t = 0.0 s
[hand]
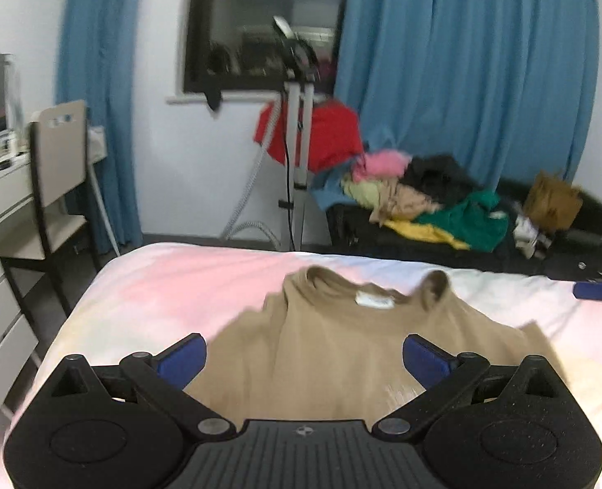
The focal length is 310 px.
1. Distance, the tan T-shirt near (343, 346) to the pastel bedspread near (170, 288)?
It's about 0.7 feet.
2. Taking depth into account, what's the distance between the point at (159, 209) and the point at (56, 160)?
The distance is about 2.5 feet.
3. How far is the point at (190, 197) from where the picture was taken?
Its depth is about 5.0 feet.
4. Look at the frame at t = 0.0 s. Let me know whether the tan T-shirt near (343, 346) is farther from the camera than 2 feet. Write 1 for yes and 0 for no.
0
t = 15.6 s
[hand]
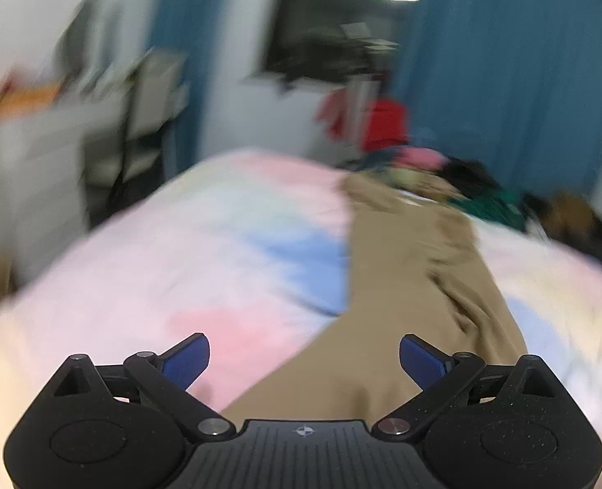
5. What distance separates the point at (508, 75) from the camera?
The depth is 4.0 feet.
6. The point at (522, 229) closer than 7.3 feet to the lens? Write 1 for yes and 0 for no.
1
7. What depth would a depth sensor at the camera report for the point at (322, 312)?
The depth is 1.0 feet.
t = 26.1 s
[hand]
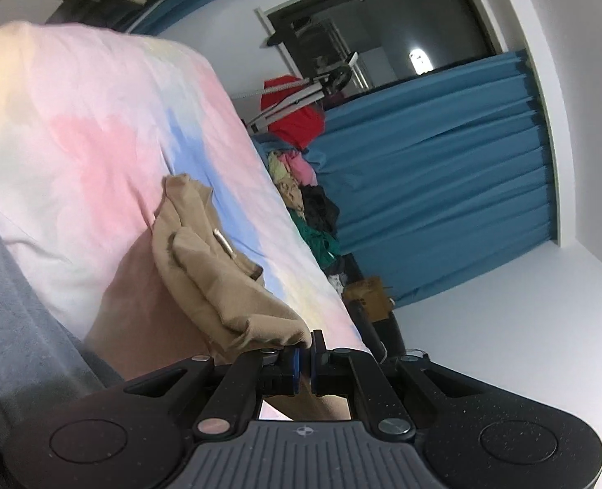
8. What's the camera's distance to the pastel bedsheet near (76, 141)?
The pastel bedsheet near (76, 141) sits about 0.8 feet away.
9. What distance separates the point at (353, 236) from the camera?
Maybe 6.9 feet.
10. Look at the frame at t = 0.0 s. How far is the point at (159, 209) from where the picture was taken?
It's about 5.1 feet away.
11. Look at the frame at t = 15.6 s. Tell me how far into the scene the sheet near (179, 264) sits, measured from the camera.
Close to 1.0 feet.
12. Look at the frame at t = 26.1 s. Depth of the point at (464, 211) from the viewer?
Around 6.5 feet.
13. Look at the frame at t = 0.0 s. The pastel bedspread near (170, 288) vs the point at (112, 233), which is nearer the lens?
The closer one is the pastel bedspread near (170, 288).
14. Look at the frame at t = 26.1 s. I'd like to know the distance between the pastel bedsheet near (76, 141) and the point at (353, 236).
Somewhere around 6.4 feet.
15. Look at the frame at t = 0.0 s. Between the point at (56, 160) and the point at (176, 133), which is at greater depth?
The point at (176, 133) is farther.
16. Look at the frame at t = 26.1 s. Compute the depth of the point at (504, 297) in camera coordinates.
Depth: 6.1 feet.
